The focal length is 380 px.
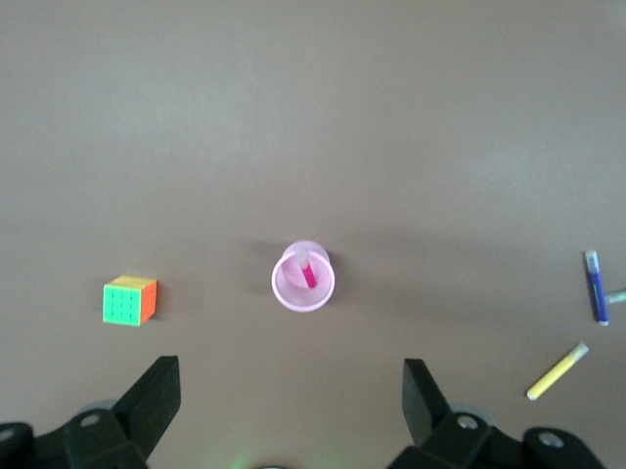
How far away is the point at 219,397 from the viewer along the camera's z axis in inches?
26.84

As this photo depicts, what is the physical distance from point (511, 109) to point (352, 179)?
0.889 ft

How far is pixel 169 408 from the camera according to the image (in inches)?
5.53

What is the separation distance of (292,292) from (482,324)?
13.21 inches

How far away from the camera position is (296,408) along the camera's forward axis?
684 mm

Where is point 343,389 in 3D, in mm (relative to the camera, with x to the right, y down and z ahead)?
(50, 270, 676)

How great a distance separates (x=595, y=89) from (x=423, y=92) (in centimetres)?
26.8

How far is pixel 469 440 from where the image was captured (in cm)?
9.7

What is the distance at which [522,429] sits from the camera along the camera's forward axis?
684 millimetres

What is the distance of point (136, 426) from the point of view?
11.6cm

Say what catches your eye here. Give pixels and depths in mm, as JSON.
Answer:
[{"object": "pink marker", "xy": [308, 273], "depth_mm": 614}]

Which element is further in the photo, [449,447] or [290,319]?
[290,319]

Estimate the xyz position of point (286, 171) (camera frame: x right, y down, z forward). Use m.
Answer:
(-0.048, -0.109, 0.614)

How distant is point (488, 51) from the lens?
57.9 cm

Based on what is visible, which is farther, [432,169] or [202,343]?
[202,343]

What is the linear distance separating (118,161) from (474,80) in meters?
0.58

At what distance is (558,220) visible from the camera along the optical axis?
621 millimetres
